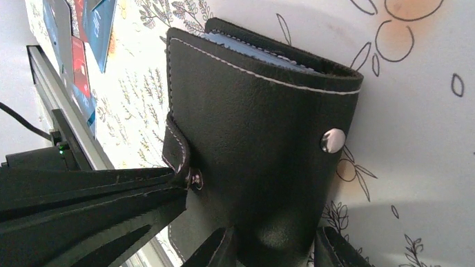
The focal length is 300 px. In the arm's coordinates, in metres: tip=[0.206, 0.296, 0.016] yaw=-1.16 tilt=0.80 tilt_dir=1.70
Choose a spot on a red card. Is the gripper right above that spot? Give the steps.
Red card: pixel (79, 63)
Going straight down, the gripper lands at: (279, 243)
Offset right in the picture ≈ -0.282 m
Offset up in the picture ≈ 0.063 m
Picture right, in the arm's axes = (cos(yaw), sin(yaw)) = (cos(-1.16), sin(-1.16)) = (0.399, -0.917)
Picture up, in the arm's axes = (-sin(yaw), cos(yaw)) = (0.917, 0.399)
Move = offset right × picture right + offset up × picture up = -0.282 × (0.399, -0.917) + 0.063 × (0.917, 0.399) = (-0.055, 0.284) m
Target = tip + move = (0.206, 0.296) + (-0.055, 0.284) = (0.151, 0.580) m
Distance to move = √((-0.055)² + 0.284²) = 0.289 m
Lined up (within 0.02 m)? 0.289 ≥ 0.02, so no
